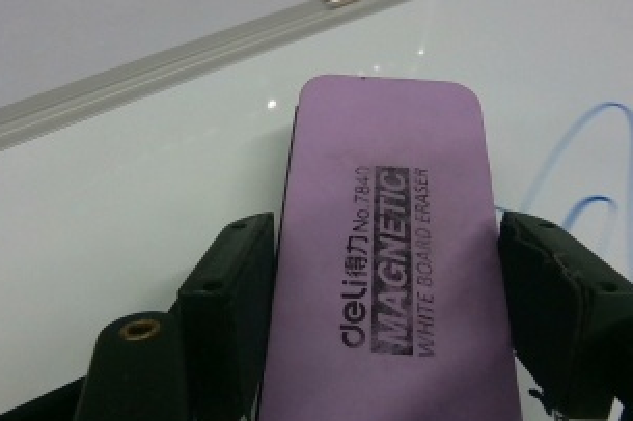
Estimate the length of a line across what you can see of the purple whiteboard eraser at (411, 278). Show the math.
Physical span ≈ 4.4 cm
Edges: (277, 278), (501, 278)
Span in the image = 501 - 277 = 224 px
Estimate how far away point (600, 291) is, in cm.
6.7
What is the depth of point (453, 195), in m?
0.098
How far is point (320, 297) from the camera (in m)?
0.086
